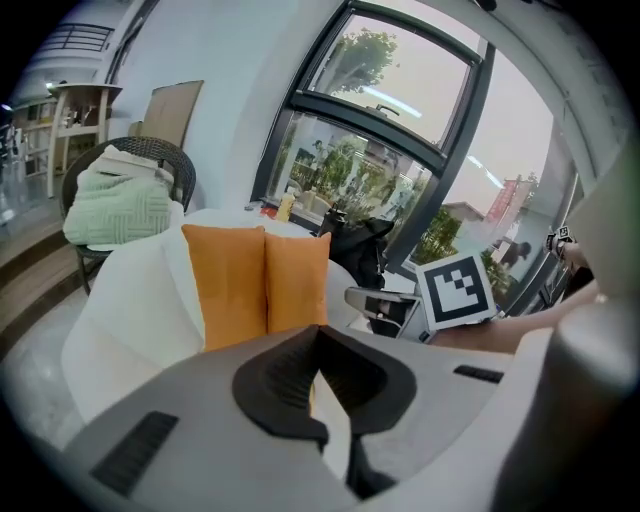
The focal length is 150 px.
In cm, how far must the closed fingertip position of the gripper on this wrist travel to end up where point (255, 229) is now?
30.8

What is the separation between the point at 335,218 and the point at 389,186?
44.4cm

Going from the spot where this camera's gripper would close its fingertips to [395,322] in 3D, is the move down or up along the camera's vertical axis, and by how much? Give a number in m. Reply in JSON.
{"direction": "down", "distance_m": 0.028}

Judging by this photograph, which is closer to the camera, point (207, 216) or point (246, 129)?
point (207, 216)

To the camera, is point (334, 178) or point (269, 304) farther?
point (334, 178)

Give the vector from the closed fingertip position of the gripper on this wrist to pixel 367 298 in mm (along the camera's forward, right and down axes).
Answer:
(78, 58, 7)

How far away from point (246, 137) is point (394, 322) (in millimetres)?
800

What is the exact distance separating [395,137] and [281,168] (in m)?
0.662

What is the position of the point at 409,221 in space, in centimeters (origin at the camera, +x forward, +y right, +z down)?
(75.3, 51.4, -17.5)

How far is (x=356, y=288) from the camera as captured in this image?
214 mm

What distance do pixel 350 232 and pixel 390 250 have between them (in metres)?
0.402

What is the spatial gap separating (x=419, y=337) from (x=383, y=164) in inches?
33.98

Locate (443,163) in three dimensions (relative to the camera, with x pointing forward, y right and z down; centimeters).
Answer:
(56.0, 63.8, -45.3)

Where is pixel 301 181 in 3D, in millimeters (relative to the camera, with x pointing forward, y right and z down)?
(863, -95, -435)

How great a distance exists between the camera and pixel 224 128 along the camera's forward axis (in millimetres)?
453

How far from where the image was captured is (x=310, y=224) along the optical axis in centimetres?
86.6

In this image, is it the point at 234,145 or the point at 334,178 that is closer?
the point at 234,145

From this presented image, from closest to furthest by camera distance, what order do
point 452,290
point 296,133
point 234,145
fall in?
1. point 452,290
2. point 234,145
3. point 296,133

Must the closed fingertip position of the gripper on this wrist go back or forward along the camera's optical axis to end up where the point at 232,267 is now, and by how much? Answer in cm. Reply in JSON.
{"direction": "forward", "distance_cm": 17.7}

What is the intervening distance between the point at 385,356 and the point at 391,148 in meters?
0.928

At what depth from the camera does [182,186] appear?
0.468 meters

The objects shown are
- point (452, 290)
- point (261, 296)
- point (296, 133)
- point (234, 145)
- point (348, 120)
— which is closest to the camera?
point (452, 290)

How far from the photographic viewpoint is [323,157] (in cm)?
77.4

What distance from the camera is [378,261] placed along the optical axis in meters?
0.548

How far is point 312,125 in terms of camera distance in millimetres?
701

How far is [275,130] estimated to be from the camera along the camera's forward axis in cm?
65.0

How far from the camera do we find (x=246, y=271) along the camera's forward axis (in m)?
0.308
